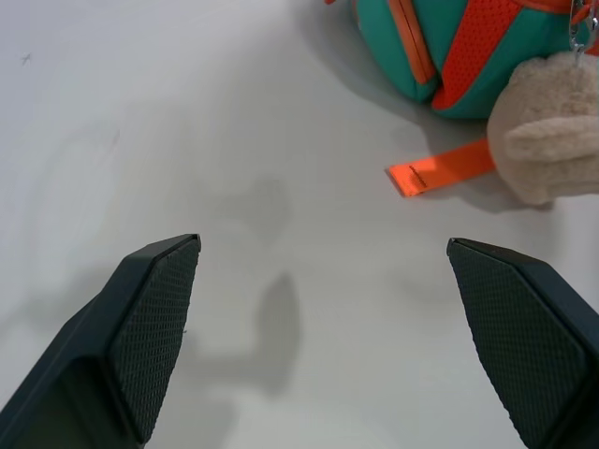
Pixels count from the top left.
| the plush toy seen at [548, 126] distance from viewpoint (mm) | 170 |
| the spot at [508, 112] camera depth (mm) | 191 |
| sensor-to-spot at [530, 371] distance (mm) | 69 |
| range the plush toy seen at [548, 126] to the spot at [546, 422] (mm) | 151 |
